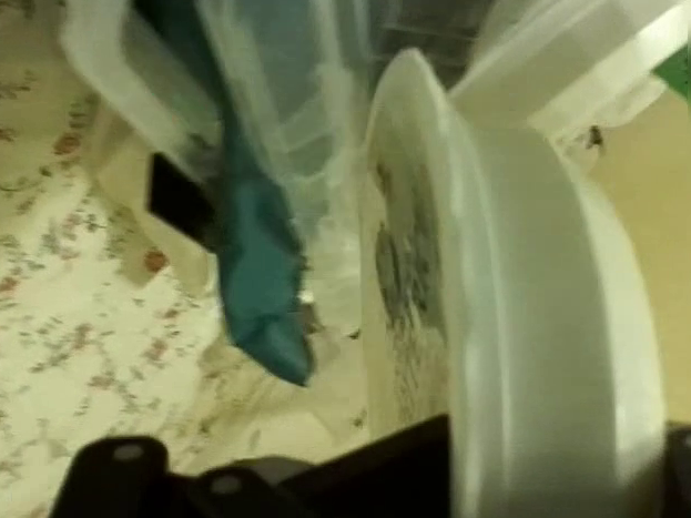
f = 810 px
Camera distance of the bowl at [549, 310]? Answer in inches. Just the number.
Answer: 4.9
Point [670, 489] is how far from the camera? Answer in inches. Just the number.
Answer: 4.7
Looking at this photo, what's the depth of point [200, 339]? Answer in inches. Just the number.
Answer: 45.4
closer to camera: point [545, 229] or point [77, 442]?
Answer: point [545, 229]
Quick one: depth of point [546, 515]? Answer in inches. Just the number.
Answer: 4.5
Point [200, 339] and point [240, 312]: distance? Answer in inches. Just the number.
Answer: 31.9
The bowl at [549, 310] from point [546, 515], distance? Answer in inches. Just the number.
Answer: 1.2
